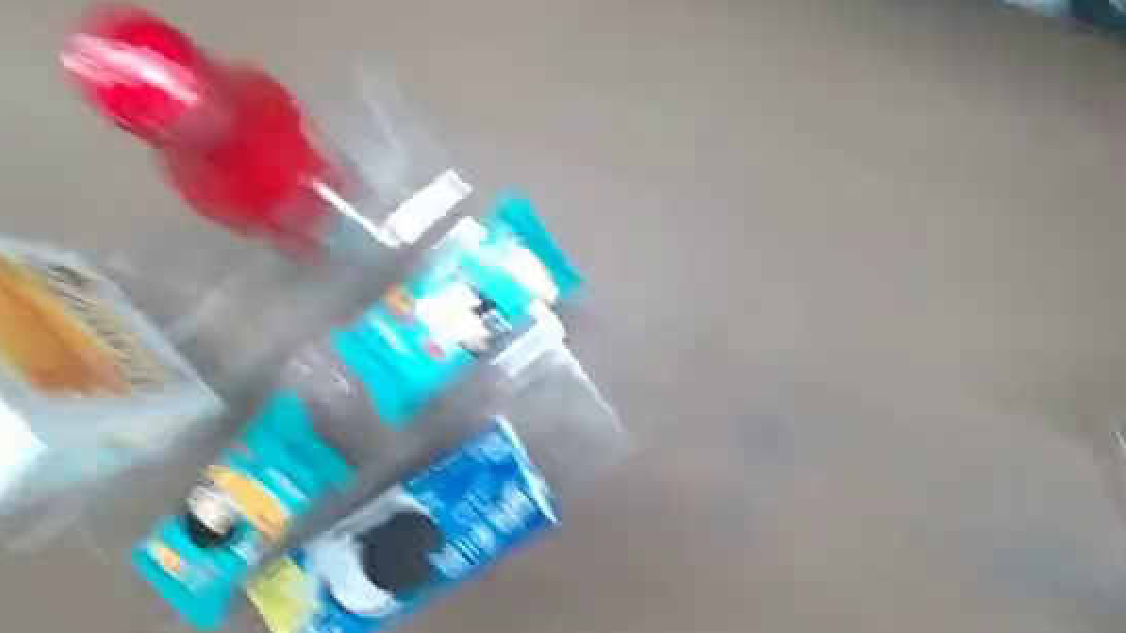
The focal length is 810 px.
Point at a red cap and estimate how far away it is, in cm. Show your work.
Location: (127, 61)
Endpoints: (98, 109), (172, 27)
Size in pixels = √((172 − 98)² + (109 − 27)²) = 110 px
Actual size ≈ 2.7 cm
Depth = focal length × actual size / size in pixels = 810 × 2.7 / 110 = 19.9 cm
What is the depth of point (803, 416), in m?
0.522
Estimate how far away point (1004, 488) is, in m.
0.522
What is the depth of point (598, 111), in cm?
50.6
